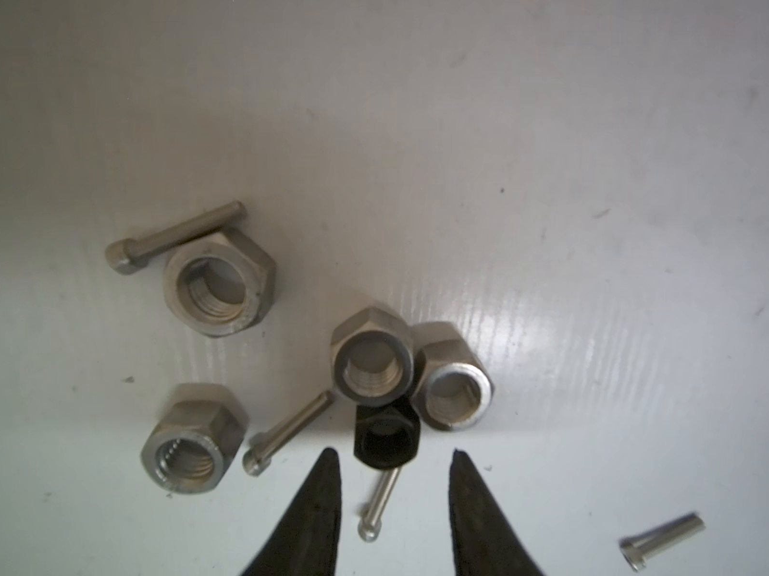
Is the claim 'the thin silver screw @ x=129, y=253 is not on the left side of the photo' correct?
no
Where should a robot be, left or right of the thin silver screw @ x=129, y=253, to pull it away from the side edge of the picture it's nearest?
right
